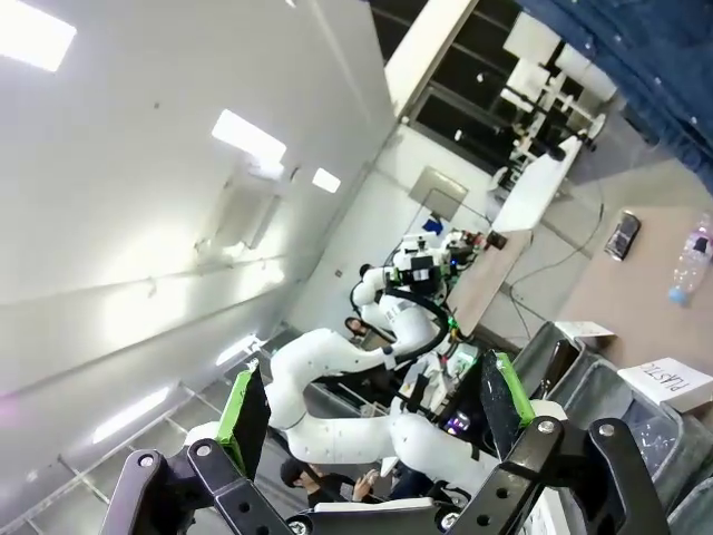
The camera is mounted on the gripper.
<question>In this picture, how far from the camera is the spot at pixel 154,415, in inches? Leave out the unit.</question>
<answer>132.1</answer>
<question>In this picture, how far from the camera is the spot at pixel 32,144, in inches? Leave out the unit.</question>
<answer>44.8</answer>
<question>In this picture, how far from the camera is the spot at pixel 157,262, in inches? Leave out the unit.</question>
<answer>96.3</answer>
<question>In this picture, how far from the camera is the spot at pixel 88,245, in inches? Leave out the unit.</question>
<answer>68.9</answer>
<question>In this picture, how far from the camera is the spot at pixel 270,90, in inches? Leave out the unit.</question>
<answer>100.2</answer>
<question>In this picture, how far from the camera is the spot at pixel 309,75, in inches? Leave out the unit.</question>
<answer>112.7</answer>
